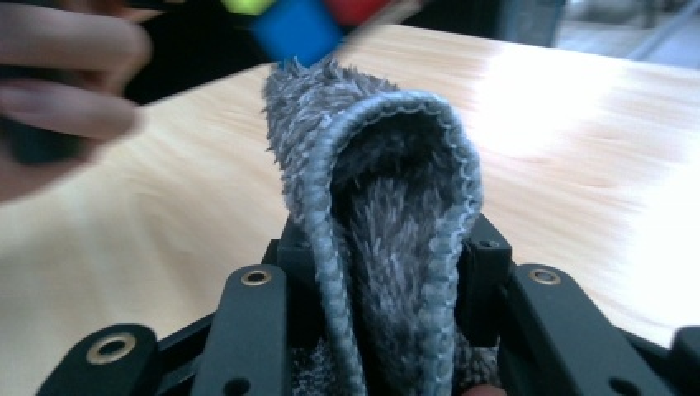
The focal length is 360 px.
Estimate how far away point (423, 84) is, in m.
0.383
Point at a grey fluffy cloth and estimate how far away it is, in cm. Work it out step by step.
Pixel: (375, 152)
Edge pixels: (306, 233), (475, 217)
Size in pixels = √((475 - 306)² + (233 - 217)²) = 170 px
Physical size ≈ 3.5 cm
Distance from the camera = focal length × physical size / size in pixels = 360 × 3.5 / 170 = 7.4 cm
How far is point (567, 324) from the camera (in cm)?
5.7
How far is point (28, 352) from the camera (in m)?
0.173
